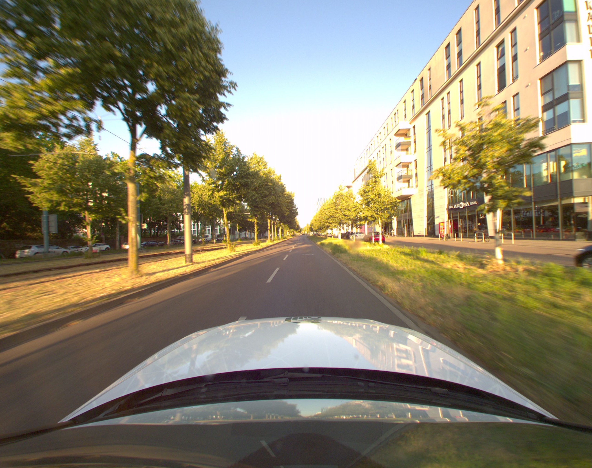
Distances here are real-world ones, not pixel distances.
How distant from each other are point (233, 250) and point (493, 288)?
52.6 feet

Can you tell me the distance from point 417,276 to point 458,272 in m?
1.31

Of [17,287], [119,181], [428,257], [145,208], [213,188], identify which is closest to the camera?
[17,287]

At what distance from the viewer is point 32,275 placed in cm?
938

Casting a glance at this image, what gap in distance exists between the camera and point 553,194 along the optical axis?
17.1 meters

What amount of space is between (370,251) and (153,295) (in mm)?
12589

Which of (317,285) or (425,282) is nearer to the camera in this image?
(425,282)

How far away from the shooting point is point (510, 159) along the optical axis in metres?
6.82

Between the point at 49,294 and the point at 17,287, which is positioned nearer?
the point at 49,294

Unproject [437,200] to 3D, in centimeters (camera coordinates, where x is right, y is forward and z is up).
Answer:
(1953, 3162, 449)

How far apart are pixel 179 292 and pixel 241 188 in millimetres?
13608

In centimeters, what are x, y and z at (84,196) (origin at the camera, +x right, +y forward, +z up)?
(-1697, 1740, 281)

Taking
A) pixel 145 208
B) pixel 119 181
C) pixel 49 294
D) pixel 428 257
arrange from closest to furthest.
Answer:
pixel 49 294 < pixel 428 257 < pixel 119 181 < pixel 145 208

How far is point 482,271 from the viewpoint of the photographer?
22.6 feet

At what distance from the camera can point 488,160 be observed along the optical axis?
657 centimetres

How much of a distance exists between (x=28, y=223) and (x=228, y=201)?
42656mm

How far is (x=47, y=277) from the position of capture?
8649mm

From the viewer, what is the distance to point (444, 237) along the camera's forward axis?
25453mm

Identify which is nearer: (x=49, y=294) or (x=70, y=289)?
(x=49, y=294)

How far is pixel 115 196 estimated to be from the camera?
61.0 feet

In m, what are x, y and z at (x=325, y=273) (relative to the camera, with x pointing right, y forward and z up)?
(0.96, 8.40, -1.53)

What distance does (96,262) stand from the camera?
14422 mm

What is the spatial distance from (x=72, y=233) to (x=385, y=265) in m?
81.0
